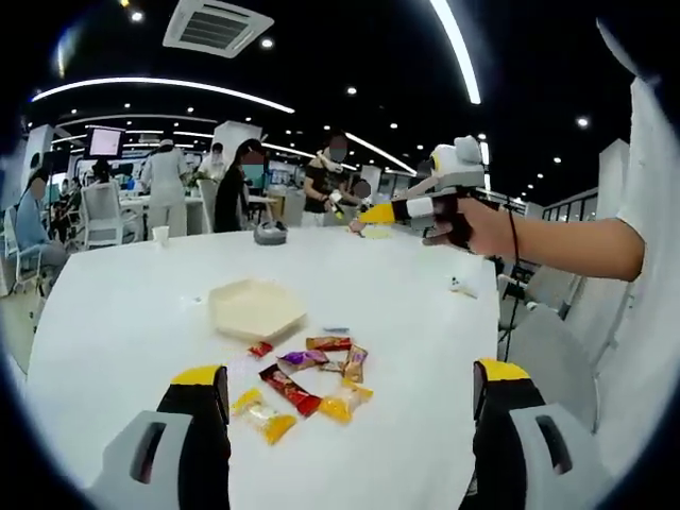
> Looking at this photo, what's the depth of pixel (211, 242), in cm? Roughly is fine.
Somewhere near 82 cm.
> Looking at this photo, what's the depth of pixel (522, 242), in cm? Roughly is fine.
Somewhere near 23 cm.
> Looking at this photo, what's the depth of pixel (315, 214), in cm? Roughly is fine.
Somewhere near 173 cm.
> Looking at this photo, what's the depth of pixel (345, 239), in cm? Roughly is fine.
Somewhere near 129 cm.
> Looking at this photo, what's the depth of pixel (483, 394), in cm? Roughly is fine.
Somewhere near 7 cm.
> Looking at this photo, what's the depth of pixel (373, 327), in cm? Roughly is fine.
Somewhere near 48 cm.
